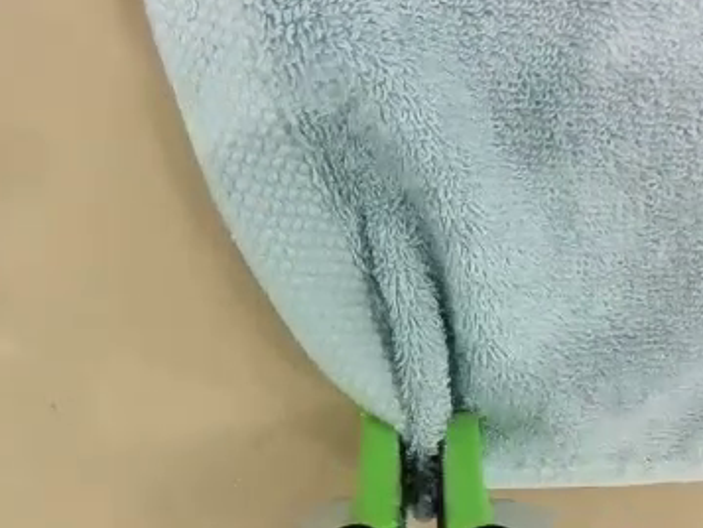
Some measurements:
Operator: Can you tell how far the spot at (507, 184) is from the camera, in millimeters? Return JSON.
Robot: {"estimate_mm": 135}
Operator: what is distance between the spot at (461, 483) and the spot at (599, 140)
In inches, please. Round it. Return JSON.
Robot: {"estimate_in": 3}
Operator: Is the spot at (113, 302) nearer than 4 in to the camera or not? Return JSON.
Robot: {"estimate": false}
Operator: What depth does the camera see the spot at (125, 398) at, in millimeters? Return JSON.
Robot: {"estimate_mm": 160}
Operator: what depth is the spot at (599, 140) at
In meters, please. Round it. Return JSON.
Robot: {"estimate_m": 0.13}
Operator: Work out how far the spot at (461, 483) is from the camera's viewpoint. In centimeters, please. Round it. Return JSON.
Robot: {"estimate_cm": 12}
